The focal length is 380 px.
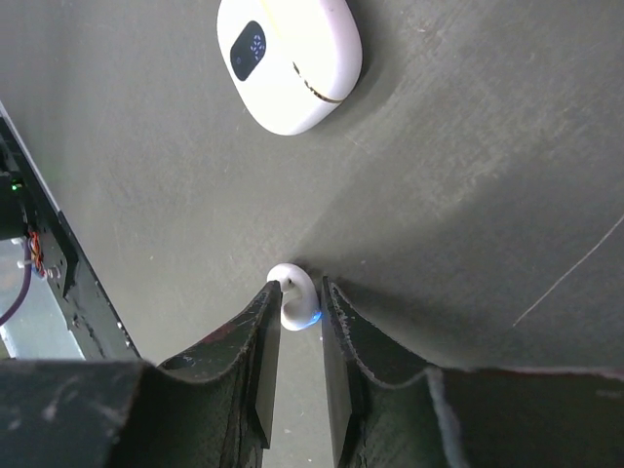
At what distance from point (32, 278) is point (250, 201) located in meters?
0.444

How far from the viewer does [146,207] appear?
9.34 inches

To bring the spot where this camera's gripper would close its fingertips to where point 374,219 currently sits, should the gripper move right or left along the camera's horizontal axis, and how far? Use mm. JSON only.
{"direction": "right", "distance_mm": 25}

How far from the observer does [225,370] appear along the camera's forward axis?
66 millimetres

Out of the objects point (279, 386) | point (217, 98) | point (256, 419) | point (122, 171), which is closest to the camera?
point (256, 419)

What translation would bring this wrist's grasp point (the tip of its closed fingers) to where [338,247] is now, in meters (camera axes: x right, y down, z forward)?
(0.014, -0.016, -0.005)

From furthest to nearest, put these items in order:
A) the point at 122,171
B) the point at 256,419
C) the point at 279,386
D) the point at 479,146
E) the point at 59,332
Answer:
the point at 59,332 > the point at 122,171 > the point at 279,386 > the point at 479,146 > the point at 256,419

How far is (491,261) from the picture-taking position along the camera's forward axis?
0.108 metres

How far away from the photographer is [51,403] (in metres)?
0.032

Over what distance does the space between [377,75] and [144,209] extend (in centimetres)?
17.8

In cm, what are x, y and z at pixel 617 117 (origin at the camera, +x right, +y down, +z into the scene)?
(6.7, -2.6, 8.3)

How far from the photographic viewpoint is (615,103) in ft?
0.271

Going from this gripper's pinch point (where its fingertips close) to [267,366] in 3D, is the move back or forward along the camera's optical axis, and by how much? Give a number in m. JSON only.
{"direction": "back", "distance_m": 0.049}

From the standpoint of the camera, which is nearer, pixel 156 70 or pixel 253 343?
pixel 253 343

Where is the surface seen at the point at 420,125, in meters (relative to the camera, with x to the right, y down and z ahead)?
(0.032, -0.033, 0.112)

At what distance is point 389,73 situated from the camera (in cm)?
11.4

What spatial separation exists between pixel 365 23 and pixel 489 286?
8.7 centimetres

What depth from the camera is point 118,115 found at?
0.233 meters

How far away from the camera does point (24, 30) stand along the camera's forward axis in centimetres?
30.0

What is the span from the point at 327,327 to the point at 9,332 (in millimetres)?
814

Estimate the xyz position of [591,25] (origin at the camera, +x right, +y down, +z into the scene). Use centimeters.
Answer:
(6.1, -4.6, 8.2)

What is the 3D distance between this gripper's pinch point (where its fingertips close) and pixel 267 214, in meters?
0.037

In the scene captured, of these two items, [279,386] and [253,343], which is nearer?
[253,343]

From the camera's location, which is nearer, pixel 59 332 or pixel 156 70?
pixel 156 70

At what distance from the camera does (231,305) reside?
20.1cm

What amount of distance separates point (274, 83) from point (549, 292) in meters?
0.097

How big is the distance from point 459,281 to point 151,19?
187 millimetres
